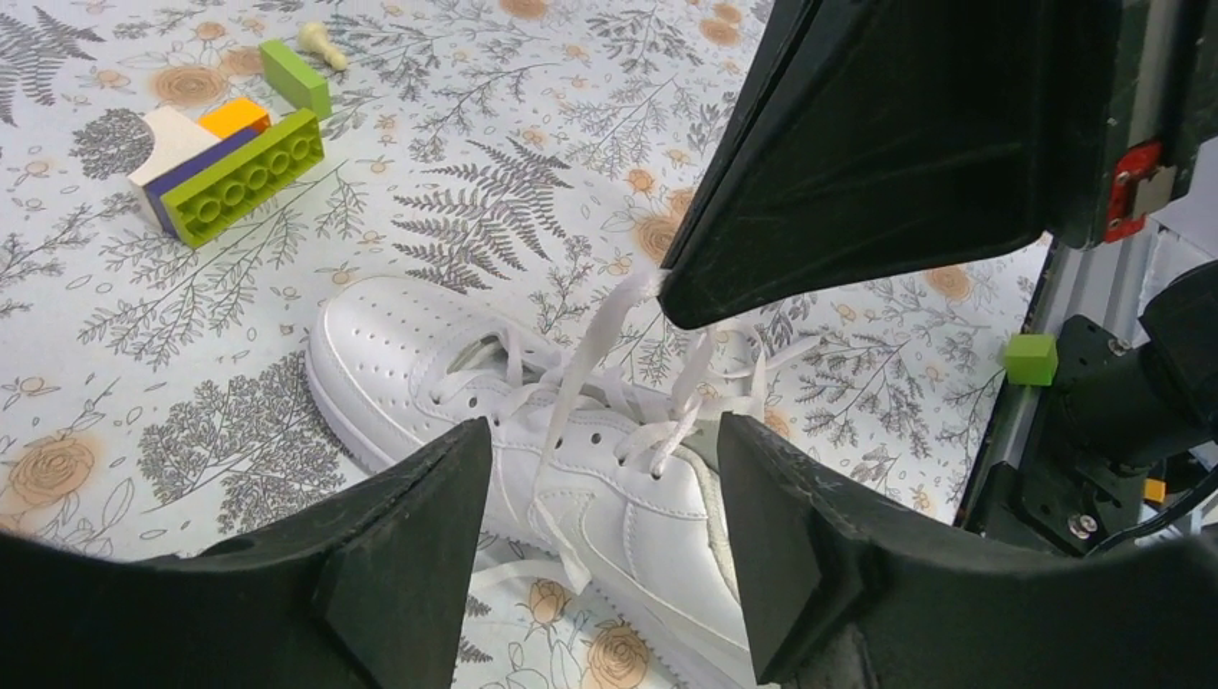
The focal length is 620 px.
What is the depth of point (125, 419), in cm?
27.1
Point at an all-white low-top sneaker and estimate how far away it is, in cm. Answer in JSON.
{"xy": [602, 494], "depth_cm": 21.0}
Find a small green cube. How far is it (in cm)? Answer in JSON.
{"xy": [1029, 359], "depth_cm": 41.0}
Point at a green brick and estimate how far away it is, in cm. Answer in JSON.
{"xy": [208, 201], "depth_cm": 31.4}
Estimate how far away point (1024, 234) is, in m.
0.13
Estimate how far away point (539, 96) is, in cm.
45.7
